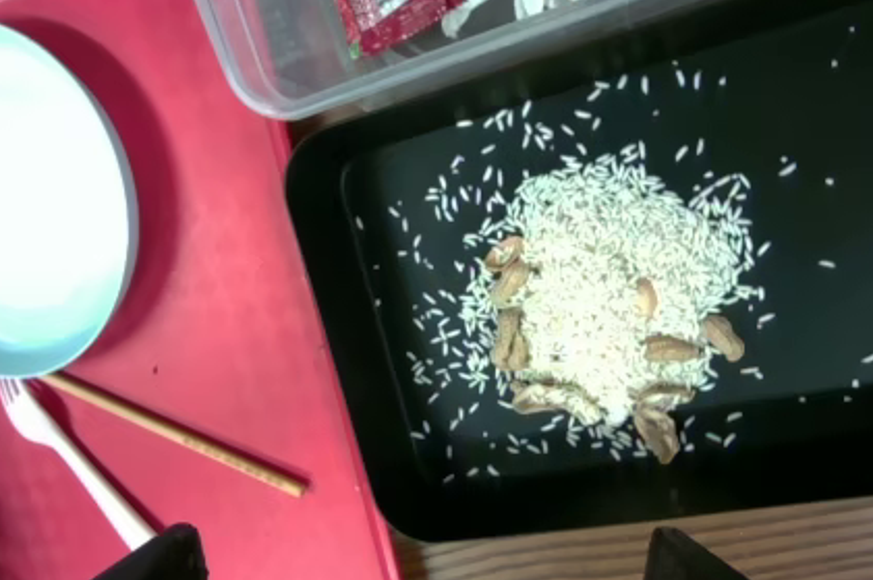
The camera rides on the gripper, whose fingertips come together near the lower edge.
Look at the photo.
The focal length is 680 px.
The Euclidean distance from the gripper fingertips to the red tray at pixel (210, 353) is 0.28 meters.
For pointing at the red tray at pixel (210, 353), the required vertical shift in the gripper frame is down.
